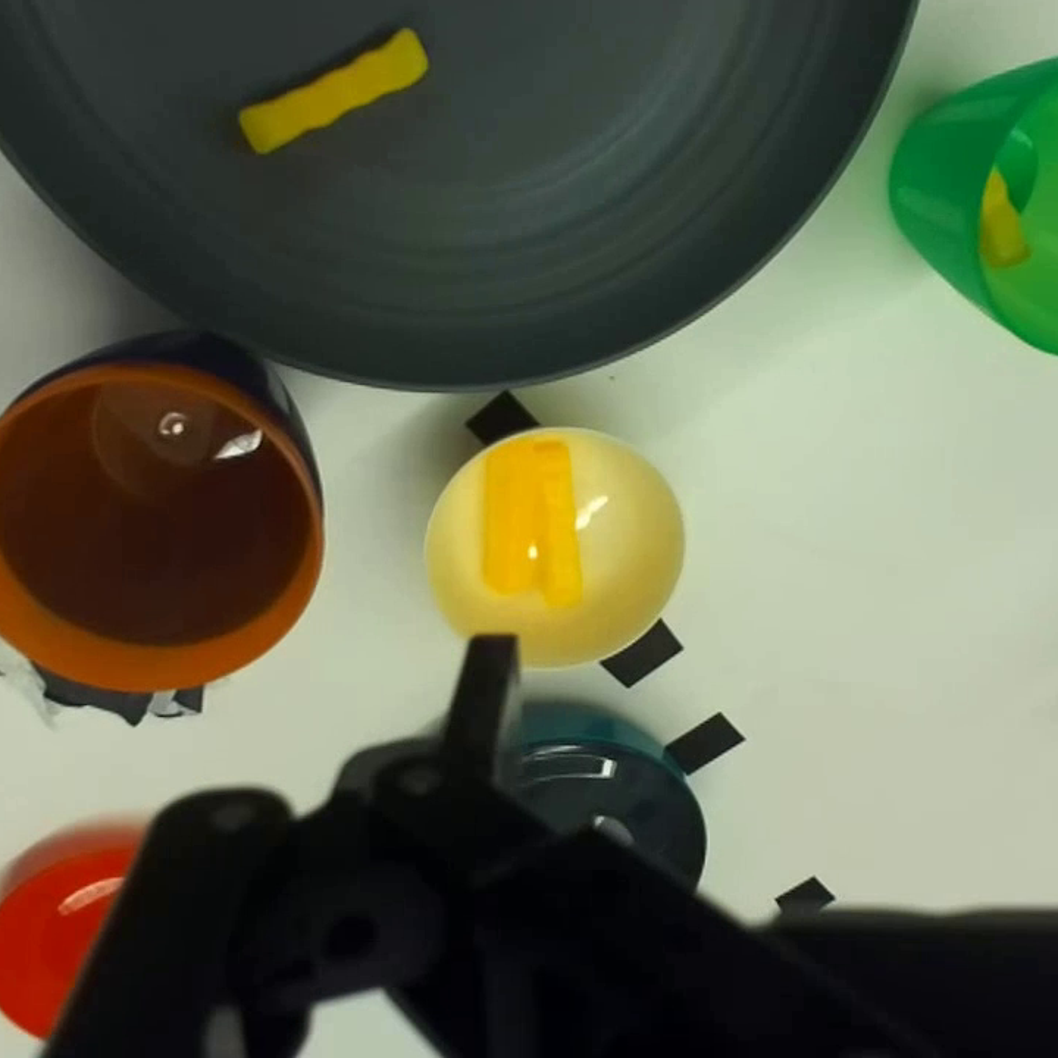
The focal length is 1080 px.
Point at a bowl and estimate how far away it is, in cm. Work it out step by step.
Position in the image: (629, 535)
Edges: (439, 495), (671, 596)
Span in the image = sqrt((671 - 439)**2 + (596 - 495)**2) = 253 px
Real span ~ 8.1 cm
Depth = focal length * real span / span in the image = 1080 * 8.1 / 253 = 34.6 cm
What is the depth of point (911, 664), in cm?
42.4
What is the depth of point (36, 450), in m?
0.27
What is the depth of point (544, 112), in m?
0.31
